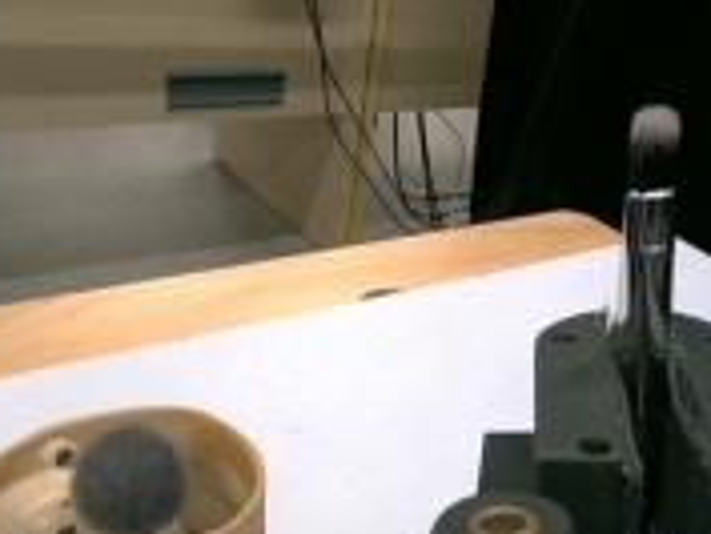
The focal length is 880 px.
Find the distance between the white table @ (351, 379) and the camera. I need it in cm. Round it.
45 centimetres.
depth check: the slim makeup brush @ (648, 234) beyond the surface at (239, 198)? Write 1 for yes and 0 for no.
0
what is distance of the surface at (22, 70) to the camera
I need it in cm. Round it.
144 centimetres.
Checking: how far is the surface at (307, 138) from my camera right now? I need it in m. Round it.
1.92 metres.
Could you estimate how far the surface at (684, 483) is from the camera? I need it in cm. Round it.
8 centimetres.
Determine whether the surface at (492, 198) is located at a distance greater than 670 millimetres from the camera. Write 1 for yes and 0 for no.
1
